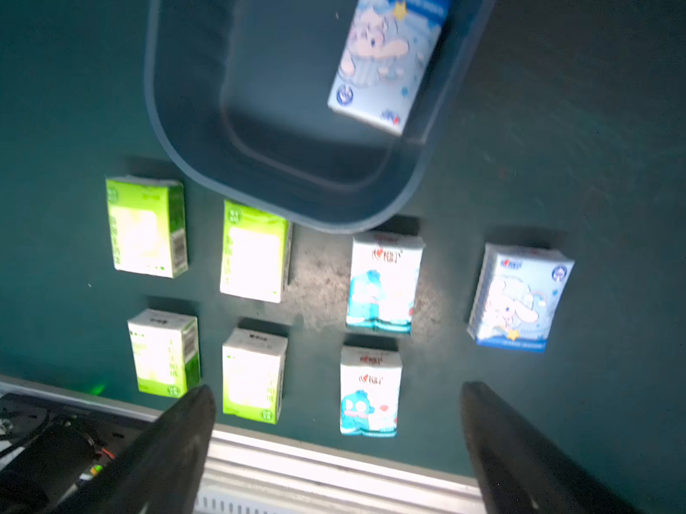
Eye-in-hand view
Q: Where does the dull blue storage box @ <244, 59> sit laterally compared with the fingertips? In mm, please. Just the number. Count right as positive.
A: -64
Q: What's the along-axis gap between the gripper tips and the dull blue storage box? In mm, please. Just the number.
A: 175
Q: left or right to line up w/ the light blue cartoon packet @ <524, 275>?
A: right
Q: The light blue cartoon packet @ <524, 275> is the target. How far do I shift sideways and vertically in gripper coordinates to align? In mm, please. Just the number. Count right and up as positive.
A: [139, -26]
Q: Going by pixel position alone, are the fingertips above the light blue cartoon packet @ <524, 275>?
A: no
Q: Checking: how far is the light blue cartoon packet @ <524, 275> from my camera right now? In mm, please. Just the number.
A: 210
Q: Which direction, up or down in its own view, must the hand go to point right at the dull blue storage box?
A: up
